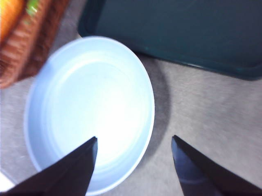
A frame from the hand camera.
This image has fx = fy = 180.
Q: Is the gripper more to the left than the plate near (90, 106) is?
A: No
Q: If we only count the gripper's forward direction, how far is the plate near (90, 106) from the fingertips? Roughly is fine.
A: 14 cm
